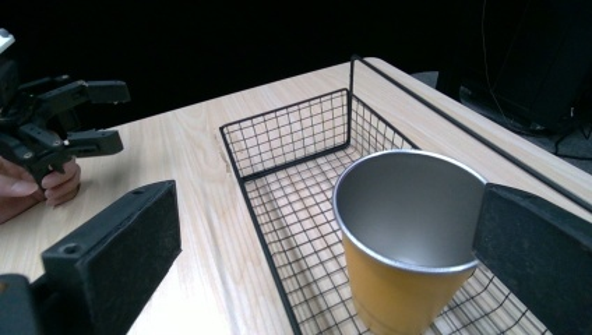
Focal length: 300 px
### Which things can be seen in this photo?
A cup, a wire basket, a wooden table, grippers and part of a hand

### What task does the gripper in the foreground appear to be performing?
Handling a cup at a basket

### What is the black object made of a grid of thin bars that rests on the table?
It is a wire basket.

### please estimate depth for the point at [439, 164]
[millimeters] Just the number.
184

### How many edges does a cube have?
Twelve edges

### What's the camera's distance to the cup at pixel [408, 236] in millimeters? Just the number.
222

